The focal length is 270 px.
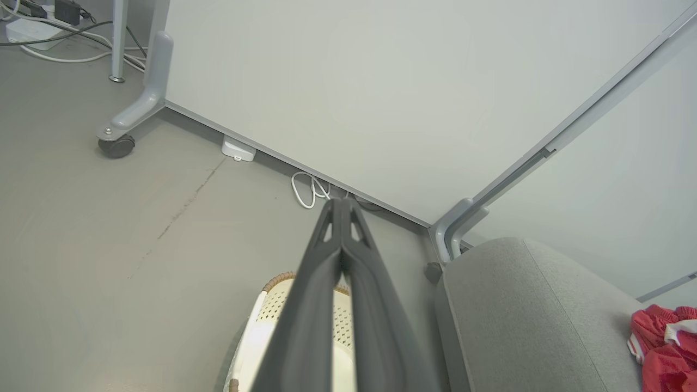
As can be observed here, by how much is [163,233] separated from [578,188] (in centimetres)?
115.0

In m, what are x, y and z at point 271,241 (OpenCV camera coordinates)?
(-0.188, 0.130, 0.651)

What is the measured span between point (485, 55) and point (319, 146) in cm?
46.8

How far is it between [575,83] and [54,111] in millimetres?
1245

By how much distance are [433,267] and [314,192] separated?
460 millimetres

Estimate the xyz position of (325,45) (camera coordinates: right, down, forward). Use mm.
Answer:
(-51, -324, 595)

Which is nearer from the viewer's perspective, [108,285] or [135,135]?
[108,285]

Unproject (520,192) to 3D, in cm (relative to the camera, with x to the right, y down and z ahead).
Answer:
(55.9, 1.2, 85.6)

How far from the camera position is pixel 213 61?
620mm

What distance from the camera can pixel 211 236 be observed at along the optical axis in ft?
1.892

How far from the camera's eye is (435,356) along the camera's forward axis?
66.3cm

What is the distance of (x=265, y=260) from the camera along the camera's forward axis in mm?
607

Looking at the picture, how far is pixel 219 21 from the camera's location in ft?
1.859

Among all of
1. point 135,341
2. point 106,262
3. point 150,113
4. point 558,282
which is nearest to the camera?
point 135,341

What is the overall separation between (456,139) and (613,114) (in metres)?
0.412

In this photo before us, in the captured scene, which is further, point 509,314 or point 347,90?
point 347,90

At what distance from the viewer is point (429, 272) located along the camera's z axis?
0.869 metres

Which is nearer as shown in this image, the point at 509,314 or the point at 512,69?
the point at 509,314

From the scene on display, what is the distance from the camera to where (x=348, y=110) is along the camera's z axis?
2.267ft

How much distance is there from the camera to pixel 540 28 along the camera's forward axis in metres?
0.562

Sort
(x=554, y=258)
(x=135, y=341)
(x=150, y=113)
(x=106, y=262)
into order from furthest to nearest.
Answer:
(x=150, y=113), (x=554, y=258), (x=106, y=262), (x=135, y=341)

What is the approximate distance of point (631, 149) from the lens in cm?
72.5

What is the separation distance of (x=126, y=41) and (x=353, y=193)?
88.7 cm
